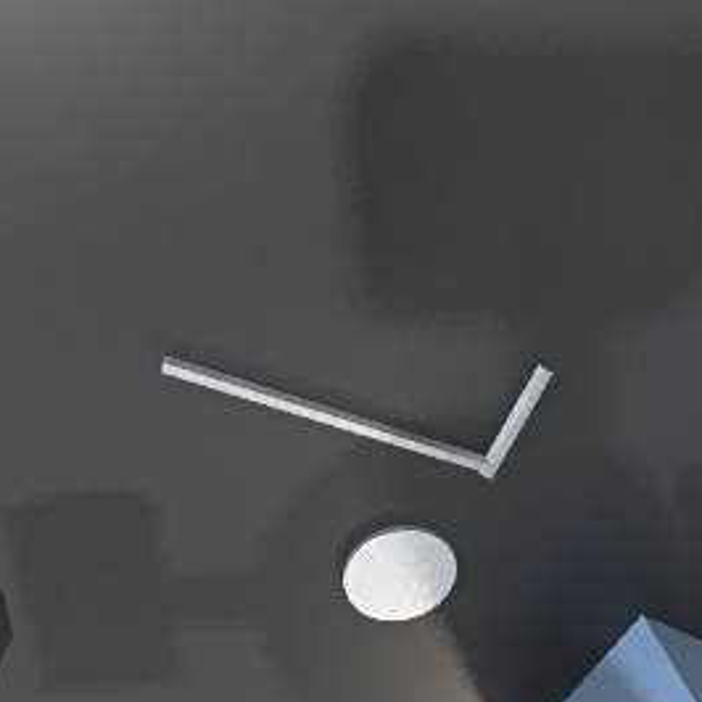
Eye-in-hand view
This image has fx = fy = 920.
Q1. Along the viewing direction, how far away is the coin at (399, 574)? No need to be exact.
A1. 18 cm

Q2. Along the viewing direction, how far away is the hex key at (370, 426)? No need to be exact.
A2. 16 cm

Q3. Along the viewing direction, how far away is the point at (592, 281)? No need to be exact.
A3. 16 cm

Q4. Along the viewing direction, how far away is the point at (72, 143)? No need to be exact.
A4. 14 cm

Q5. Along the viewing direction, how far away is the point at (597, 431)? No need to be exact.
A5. 18 cm

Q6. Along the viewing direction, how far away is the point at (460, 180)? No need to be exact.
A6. 15 cm

